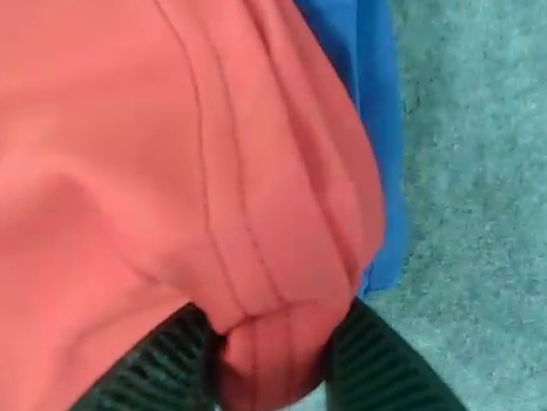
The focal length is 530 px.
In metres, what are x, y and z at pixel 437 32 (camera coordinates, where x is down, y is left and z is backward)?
(-0.051, -0.048, -0.158)

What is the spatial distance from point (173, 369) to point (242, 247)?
2.6cm

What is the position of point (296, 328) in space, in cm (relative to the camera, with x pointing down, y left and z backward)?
(2.6, -0.5, -11.0)

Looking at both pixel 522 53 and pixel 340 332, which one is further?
pixel 522 53

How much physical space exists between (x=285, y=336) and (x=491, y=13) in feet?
0.370

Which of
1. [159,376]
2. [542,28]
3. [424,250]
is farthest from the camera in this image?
[424,250]

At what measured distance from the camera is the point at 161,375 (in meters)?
0.093

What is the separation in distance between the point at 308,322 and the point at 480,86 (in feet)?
0.320

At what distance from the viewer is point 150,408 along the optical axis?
87mm

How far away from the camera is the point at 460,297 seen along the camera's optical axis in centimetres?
18.5

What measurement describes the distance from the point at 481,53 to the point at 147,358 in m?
0.128

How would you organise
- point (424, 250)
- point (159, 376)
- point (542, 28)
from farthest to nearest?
1. point (424, 250)
2. point (542, 28)
3. point (159, 376)

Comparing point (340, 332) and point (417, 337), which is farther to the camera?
point (417, 337)

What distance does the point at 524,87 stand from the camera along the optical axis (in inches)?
6.35

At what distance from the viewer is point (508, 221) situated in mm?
174

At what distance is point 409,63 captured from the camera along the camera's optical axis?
0.530ft

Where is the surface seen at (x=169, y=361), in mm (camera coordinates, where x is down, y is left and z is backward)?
(28, 19, -97)

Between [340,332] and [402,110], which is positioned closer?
[340,332]

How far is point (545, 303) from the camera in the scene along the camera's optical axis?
0.184 m

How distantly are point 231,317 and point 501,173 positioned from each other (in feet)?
0.351

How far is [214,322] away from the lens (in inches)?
4.35

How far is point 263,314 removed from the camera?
109 millimetres

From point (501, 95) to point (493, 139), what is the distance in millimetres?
13
